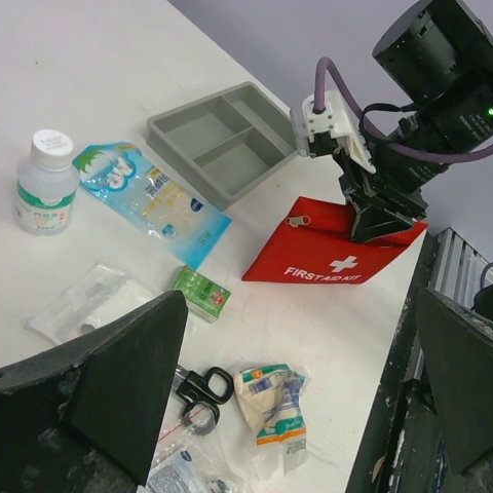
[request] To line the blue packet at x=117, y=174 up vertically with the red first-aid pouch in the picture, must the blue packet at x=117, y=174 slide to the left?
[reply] no
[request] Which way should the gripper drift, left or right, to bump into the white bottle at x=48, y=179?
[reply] left
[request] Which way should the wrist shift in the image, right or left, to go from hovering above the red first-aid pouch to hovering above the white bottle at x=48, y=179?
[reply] left
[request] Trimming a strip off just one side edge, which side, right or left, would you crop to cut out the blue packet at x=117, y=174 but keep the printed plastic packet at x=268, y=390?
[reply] left
